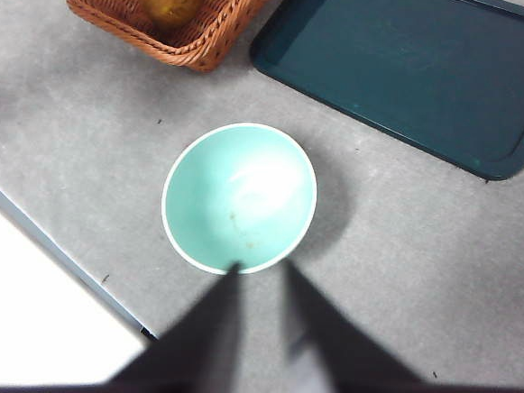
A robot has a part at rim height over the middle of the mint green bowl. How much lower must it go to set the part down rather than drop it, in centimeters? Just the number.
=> 5
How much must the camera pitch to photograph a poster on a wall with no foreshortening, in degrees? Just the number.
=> 68
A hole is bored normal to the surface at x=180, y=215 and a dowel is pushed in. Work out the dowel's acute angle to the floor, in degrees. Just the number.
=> 25
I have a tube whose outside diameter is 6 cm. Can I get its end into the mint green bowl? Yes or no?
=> yes
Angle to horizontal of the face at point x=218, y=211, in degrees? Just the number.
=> 30
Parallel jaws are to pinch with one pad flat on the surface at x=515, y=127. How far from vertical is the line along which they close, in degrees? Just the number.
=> 1
